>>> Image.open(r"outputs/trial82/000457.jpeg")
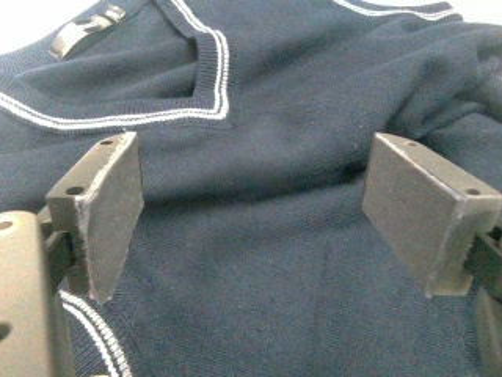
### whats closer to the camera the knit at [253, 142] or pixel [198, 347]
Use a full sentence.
The knit at [253, 142] and pixel [198, 347] differ in depth, and the closer of them is pixel [198, 347].

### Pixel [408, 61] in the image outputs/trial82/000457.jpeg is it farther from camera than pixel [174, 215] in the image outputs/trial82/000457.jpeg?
Yes

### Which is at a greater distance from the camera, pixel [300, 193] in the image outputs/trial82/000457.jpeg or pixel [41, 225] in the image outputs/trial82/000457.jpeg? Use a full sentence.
For pixel [300, 193] in the image outputs/trial82/000457.jpeg versus pixel [41, 225] in the image outputs/trial82/000457.jpeg, the deeper object is pixel [300, 193] in the image outputs/trial82/000457.jpeg.

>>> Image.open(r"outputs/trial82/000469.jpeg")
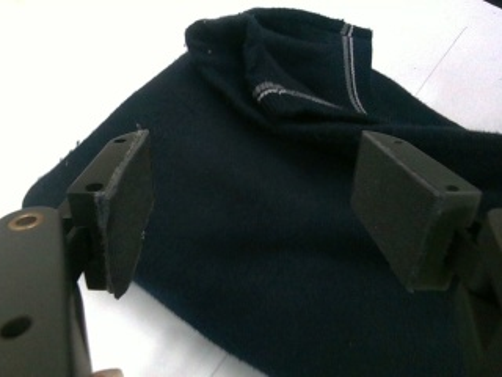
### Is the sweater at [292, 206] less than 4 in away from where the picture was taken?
No

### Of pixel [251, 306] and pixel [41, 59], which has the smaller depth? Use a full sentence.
Between pixel [251, 306] and pixel [41, 59], the one that comes first in depth is pixel [251, 306].

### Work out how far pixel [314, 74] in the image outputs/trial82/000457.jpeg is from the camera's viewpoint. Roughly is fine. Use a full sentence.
Pixel [314, 74] in the image outputs/trial82/000457.jpeg sits 11 in from the camera.

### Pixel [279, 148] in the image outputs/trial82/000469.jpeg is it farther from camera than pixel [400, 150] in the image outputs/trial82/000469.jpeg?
Yes

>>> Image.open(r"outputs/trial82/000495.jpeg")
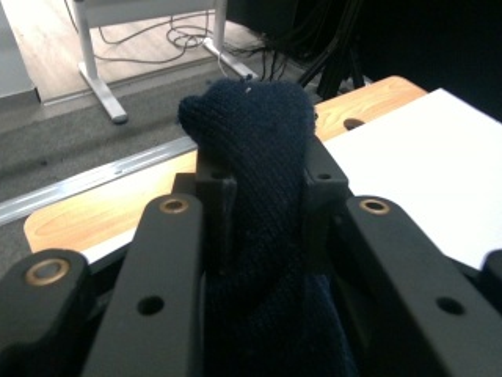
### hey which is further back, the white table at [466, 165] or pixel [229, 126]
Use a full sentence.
Seen from the camera, of the white table at [466, 165] and pixel [229, 126] the further one is the white table at [466, 165].

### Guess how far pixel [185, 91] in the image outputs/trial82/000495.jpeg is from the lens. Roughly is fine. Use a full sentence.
Seen from the camera, pixel [185, 91] in the image outputs/trial82/000495.jpeg lies at a depth of 68 in.

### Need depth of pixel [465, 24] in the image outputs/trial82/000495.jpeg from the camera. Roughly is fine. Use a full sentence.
Pixel [465, 24] in the image outputs/trial82/000495.jpeg sits 49 in from the camera.

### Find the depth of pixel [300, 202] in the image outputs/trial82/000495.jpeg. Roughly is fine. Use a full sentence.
The distance from the camera to pixel [300, 202] in the image outputs/trial82/000495.jpeg is 4 in.

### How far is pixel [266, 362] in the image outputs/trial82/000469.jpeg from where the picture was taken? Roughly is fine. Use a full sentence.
Looking through the camera, pixel [266, 362] in the image outputs/trial82/000469.jpeg is about 7 in away.

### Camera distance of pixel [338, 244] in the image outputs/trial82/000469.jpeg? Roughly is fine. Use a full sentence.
Relative to the camera, pixel [338, 244] in the image outputs/trial82/000469.jpeg sits at a depth of 8 in.

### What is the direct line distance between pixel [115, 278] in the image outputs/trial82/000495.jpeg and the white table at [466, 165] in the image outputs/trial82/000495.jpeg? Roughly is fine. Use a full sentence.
Measured point to point, pixel [115, 278] in the image outputs/trial82/000495.jpeg and the white table at [466, 165] in the image outputs/trial82/000495.jpeg are 25 in apart.

